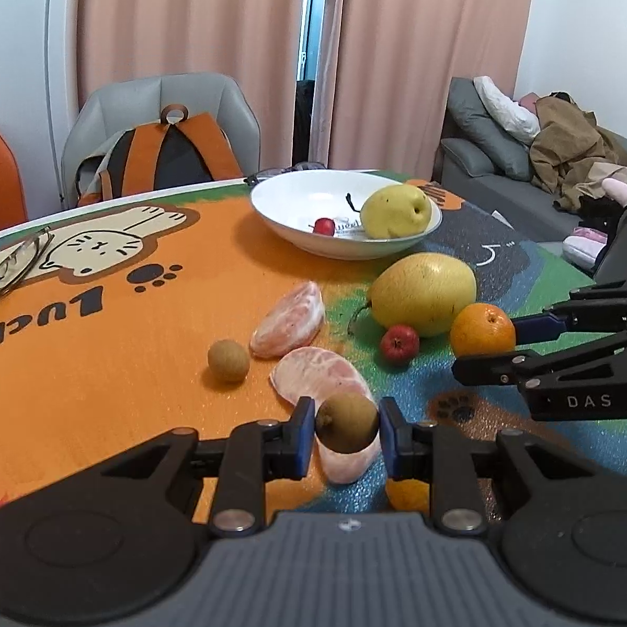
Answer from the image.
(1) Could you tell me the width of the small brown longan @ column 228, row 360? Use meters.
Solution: 0.026
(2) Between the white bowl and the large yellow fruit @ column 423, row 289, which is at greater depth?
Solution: white bowl
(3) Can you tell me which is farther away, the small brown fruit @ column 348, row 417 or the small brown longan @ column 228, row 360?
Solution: small brown longan
